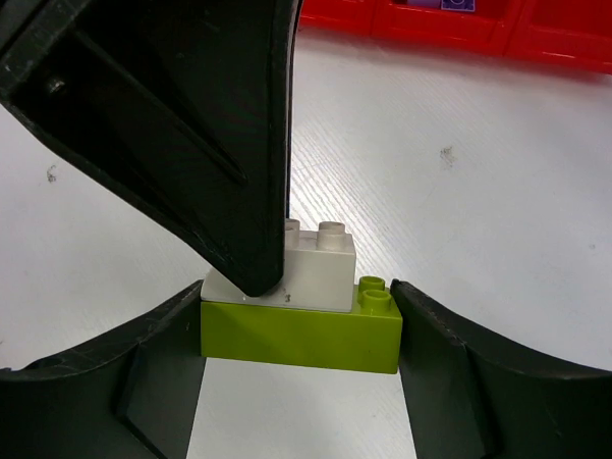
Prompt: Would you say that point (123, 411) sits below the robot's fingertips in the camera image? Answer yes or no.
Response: Yes.

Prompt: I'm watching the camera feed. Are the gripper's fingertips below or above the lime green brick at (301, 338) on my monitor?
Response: In the image, the gripper's fingertips are above the lime green brick at (301, 338).

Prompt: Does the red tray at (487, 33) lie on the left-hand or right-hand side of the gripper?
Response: The red tray at (487, 33)? right.

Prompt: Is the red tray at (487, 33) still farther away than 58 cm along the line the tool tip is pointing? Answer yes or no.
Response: No

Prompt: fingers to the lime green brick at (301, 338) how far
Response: The fingertips are 3 cm from the lime green brick at (301, 338).

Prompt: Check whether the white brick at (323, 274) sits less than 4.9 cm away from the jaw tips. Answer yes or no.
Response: Yes

